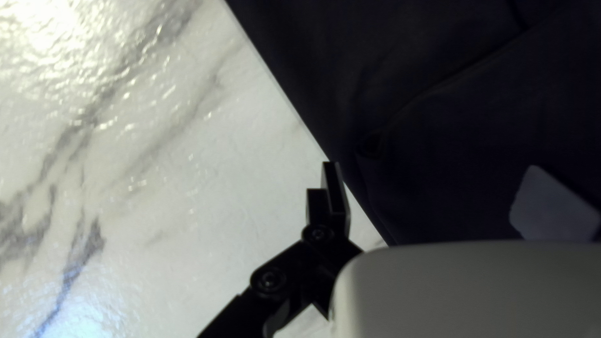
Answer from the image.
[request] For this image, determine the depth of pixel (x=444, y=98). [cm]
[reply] 18.1 cm, roughly.
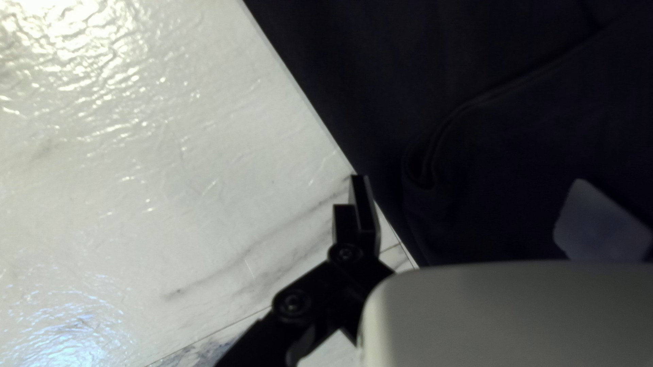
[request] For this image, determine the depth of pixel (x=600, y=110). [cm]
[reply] 18.2 cm, roughly.
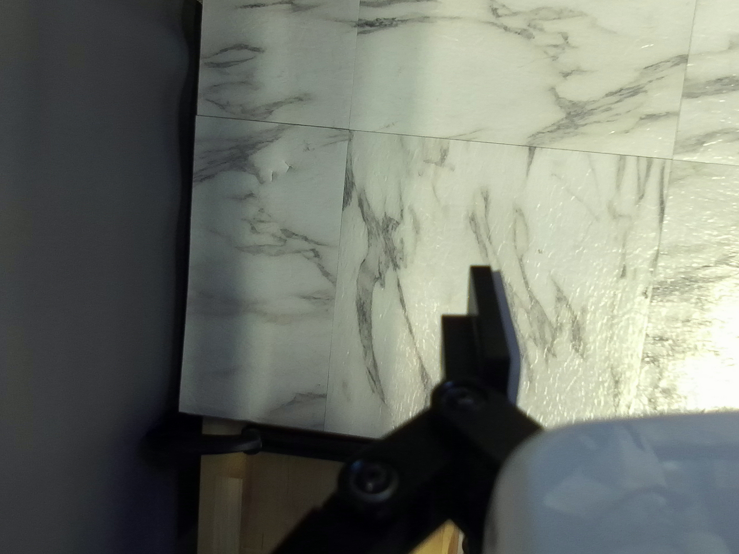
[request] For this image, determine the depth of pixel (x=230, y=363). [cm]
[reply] 60.8 cm, roughly.
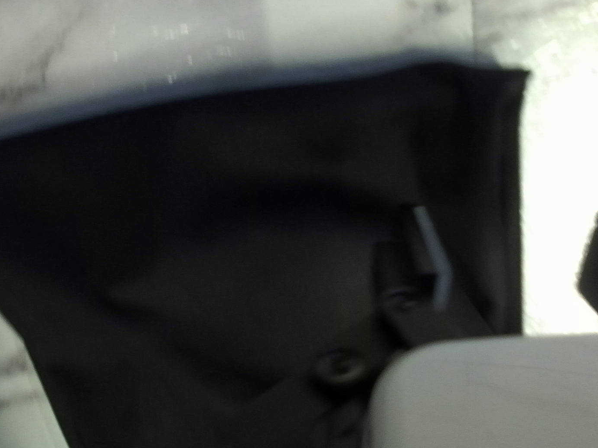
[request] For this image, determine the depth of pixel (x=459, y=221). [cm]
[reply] 19.3 cm, roughly.
